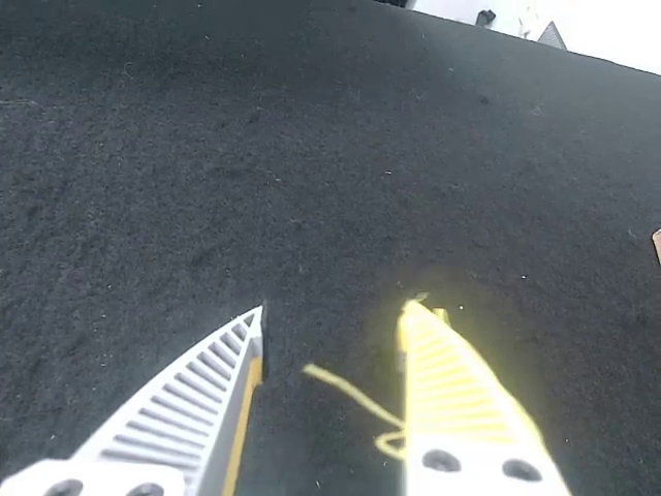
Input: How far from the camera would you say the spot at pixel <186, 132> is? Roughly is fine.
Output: It's roughly 10 inches from the lens.
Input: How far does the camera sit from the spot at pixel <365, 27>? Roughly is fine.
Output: It's 14 inches away.
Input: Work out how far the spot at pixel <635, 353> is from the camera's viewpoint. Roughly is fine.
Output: Approximately 9 inches.
